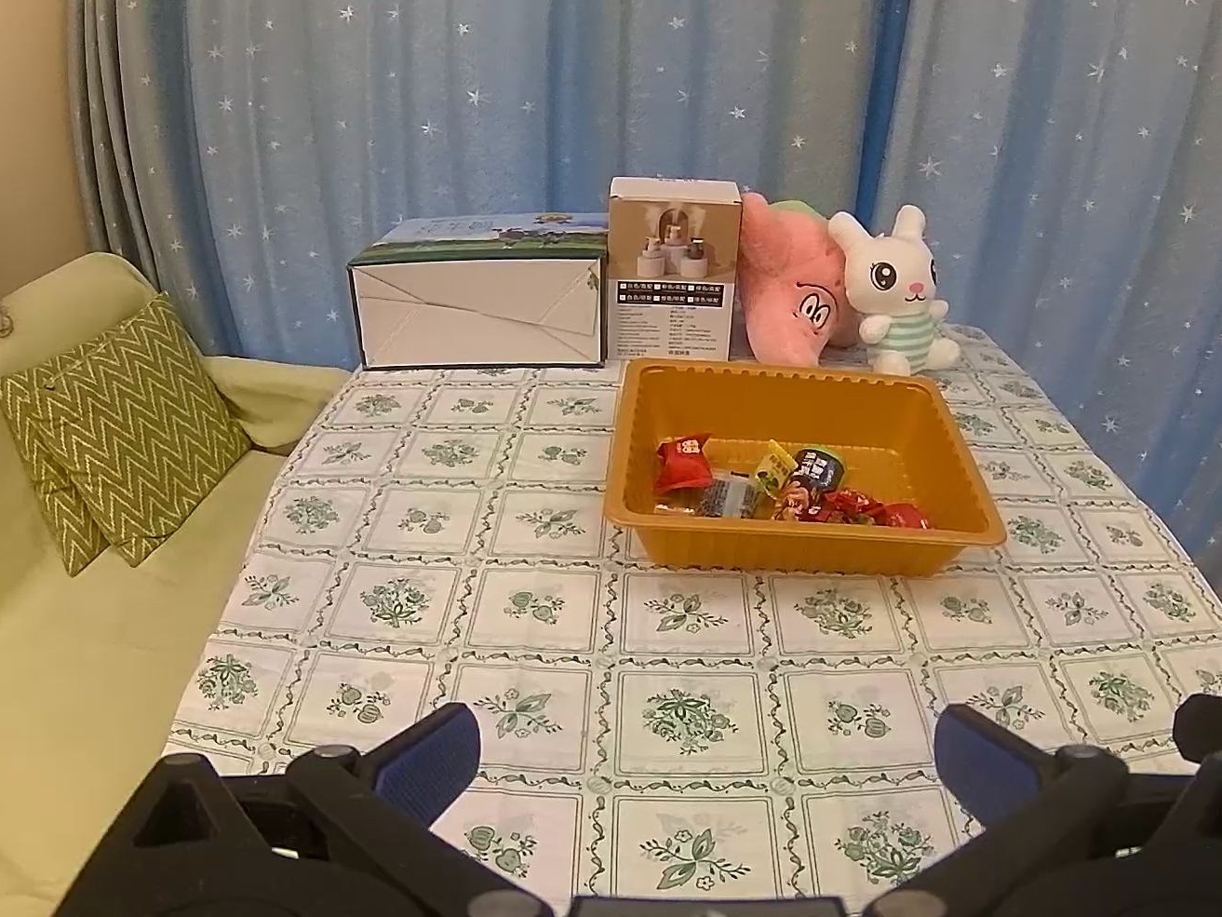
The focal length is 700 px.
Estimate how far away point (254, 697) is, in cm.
35.8
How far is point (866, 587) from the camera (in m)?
0.481
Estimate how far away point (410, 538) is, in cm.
48.4
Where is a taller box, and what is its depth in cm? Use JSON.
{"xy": [671, 232], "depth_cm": 63.4}
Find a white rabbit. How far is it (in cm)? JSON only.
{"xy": [889, 269], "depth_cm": 65.4}
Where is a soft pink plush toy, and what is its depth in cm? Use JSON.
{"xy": [790, 265], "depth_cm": 68.5}
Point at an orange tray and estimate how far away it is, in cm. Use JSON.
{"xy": [893, 433], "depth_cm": 59.6}
